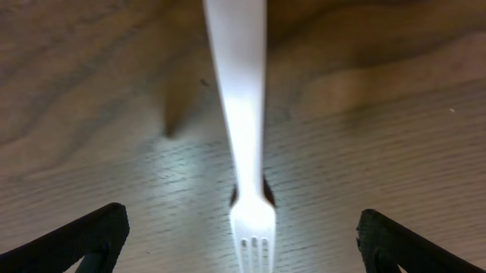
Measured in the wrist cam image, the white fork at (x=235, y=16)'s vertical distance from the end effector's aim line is 2.9 inches up.
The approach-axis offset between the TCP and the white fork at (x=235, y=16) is 1.3 inches.
